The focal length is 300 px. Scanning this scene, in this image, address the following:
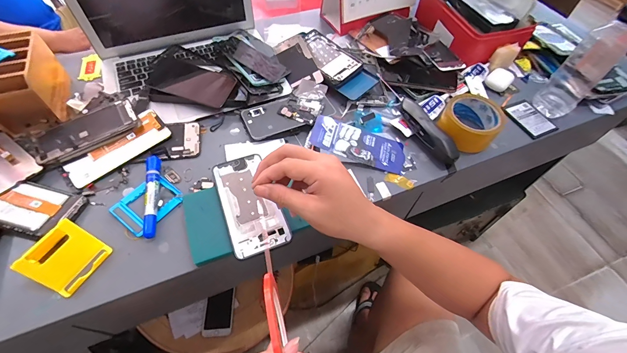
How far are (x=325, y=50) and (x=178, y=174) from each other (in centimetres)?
37.9

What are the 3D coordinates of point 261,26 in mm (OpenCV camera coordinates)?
(-124, -357, 718)

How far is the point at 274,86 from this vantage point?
1.897 feet

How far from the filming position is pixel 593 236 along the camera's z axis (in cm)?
121.7

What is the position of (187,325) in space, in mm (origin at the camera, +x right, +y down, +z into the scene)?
(-327, 385, 779)

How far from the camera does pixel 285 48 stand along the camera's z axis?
2.077 ft

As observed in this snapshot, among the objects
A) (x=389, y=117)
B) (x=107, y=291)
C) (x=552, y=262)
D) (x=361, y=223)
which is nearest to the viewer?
(x=361, y=223)

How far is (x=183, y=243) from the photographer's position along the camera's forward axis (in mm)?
410

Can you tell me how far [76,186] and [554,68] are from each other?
0.905 meters

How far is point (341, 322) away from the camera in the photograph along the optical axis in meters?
1.047

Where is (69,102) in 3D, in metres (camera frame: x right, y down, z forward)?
(-0.435, -0.132, 0.536)

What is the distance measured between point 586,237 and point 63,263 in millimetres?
1659

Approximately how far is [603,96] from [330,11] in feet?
1.919

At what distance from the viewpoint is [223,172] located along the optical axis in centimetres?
45.8

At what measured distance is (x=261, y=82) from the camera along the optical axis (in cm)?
55.7

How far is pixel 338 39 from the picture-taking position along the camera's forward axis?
2.274ft

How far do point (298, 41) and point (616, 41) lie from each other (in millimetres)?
529

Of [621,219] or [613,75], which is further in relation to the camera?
[621,219]

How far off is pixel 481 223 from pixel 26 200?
1.156 metres

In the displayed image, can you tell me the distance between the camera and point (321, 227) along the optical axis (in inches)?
12.94

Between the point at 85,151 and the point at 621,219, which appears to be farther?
the point at 621,219

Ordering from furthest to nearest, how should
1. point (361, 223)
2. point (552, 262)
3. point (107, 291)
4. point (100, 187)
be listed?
point (552, 262)
point (100, 187)
point (107, 291)
point (361, 223)

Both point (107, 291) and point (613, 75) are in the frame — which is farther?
point (613, 75)
